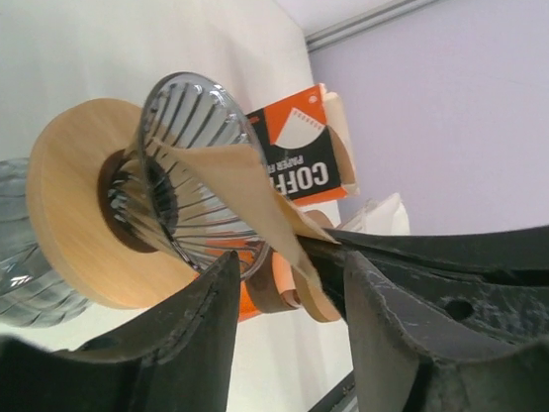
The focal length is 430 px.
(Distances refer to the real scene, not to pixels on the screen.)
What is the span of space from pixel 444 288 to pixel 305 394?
0.494 m

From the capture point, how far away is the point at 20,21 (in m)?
0.328

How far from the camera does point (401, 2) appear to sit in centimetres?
87.1

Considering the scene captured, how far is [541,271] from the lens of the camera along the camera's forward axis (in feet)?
0.440

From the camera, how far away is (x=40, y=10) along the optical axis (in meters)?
0.345

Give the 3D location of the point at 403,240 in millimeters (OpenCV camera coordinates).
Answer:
(51, 14, 167)

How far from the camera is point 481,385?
45 mm

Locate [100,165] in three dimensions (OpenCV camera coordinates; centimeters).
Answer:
(-9.1, -2.1, 22.7)

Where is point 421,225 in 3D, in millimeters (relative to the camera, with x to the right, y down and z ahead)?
(300, 39, 849)

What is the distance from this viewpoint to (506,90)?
0.789 metres

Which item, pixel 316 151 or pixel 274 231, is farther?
pixel 316 151

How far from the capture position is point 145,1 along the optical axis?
46.7cm

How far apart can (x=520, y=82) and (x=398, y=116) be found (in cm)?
23.6

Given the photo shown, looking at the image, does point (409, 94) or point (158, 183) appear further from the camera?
point (409, 94)

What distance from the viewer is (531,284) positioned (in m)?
0.138

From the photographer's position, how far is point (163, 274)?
9.81 inches

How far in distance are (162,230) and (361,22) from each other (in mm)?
867

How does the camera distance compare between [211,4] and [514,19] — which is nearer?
[211,4]

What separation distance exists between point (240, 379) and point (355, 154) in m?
0.589

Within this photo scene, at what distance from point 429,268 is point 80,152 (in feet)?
0.574

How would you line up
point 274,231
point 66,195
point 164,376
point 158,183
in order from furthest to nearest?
point 158,183 > point 66,195 > point 274,231 > point 164,376

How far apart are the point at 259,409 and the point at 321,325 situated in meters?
0.225

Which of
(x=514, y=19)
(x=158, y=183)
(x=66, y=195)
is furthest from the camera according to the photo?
(x=514, y=19)
